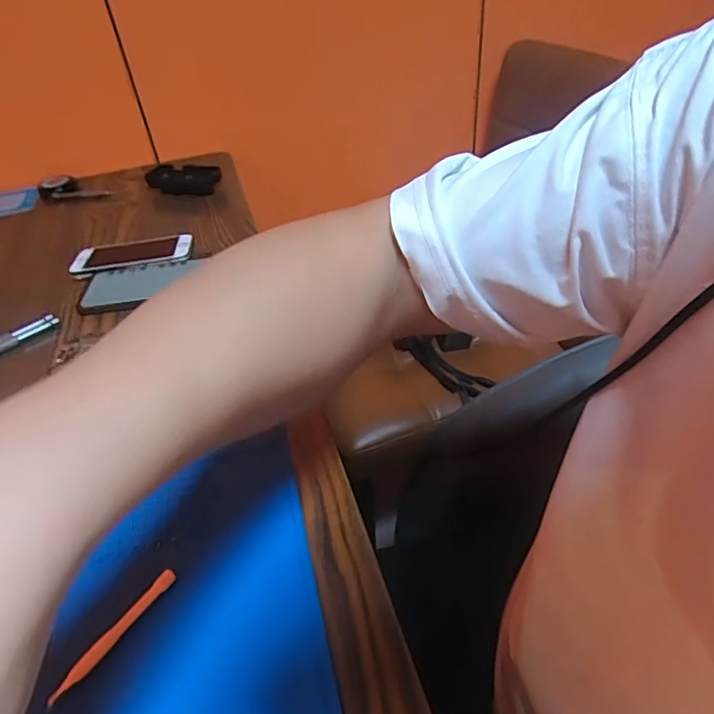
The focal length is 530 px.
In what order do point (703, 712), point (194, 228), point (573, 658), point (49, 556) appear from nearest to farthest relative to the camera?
point (49, 556), point (703, 712), point (573, 658), point (194, 228)

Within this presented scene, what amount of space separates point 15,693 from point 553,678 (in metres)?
0.293

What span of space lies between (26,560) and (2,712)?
0.129 feet

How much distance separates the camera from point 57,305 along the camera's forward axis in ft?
1.929

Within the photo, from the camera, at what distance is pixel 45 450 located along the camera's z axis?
6.53 inches

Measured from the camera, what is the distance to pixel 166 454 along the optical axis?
0.186 m

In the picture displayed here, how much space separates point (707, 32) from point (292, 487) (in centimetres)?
34.0

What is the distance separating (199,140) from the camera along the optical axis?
937 mm

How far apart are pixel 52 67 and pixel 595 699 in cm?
111.5

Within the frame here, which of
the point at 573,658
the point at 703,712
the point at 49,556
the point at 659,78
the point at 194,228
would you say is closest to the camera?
the point at 49,556

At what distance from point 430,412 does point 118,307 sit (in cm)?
49.3

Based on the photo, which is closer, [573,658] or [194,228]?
[573,658]

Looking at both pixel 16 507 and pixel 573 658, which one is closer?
pixel 16 507

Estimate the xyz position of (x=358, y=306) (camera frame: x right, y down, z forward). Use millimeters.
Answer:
(1, -26, 274)

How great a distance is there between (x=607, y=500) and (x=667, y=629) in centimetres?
7.0

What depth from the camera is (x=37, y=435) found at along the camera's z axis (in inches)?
6.67

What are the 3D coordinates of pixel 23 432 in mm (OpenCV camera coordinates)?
(-106, 24, 170)

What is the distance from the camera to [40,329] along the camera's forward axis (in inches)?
21.38

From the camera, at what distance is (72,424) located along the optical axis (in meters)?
0.173

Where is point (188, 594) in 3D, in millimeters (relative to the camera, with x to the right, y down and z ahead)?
(-102, 144, 323)

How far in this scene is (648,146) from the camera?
0.233 metres

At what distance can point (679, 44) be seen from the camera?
0.245 meters

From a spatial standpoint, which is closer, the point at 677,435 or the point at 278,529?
the point at 677,435
